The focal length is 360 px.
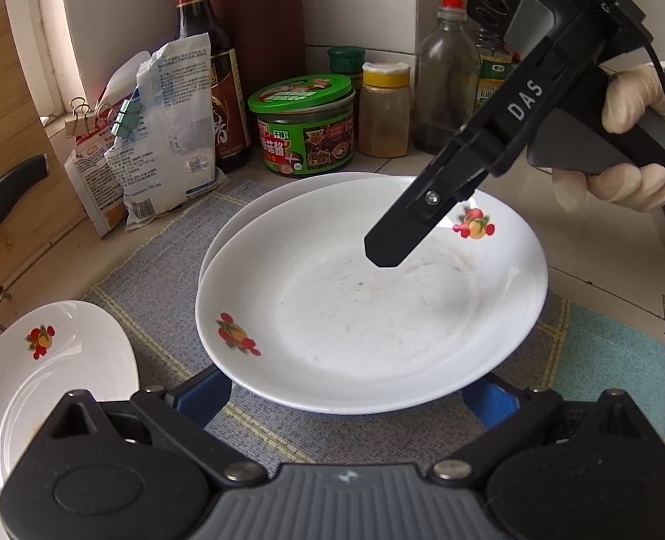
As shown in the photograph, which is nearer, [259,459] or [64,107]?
[259,459]

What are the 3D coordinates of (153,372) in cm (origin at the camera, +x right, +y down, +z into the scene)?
(-10.9, 6.1, 19.1)

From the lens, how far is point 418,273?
188 millimetres

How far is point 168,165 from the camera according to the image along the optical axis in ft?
0.928

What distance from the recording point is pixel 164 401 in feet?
0.302

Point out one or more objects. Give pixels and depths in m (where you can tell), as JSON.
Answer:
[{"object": "green-lidded jar", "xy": [304, 123], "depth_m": 0.293}, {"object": "plain white plate", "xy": [256, 209]}, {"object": "blue-grey mat", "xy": [170, 305], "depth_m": 0.228}, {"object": "yellow-capped spice jar", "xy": [385, 109], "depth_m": 0.325}]

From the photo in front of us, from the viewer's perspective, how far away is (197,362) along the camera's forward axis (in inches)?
7.69

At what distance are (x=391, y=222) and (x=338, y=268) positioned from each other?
6.9 centimetres

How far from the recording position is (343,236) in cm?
21.4

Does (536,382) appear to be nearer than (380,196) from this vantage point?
Yes

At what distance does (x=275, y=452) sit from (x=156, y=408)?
95 mm

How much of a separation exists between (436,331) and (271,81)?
32.5 centimetres

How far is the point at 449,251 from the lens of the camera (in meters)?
0.189

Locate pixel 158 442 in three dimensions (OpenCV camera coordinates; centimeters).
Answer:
(-4.3, 4.1, 7.2)

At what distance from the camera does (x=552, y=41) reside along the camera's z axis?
94 mm

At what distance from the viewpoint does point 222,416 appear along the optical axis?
17.1 centimetres

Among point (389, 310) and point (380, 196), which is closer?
point (389, 310)

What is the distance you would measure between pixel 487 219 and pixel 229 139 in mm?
265
